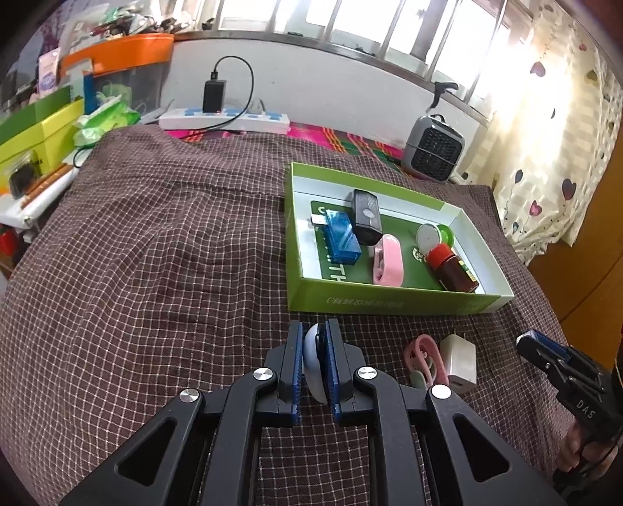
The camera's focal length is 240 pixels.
State how much farther from the camera the point at (264, 100) is than the point at (211, 255). Use m. Roughly is fine. Return JSON. Answer: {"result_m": 0.31}
Which is nearer to us in this shot, the point at (481, 319) or the point at (513, 287)? Return JSON. Answer: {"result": "point at (481, 319)"}
From the camera, how far is the point at (296, 371) in m? Roughly is fine. Return JSON. Answer: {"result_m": 0.08}
Next: the point at (388, 379) or the point at (144, 357), which is closer to the camera? Return JSON. Answer: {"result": "point at (388, 379)"}
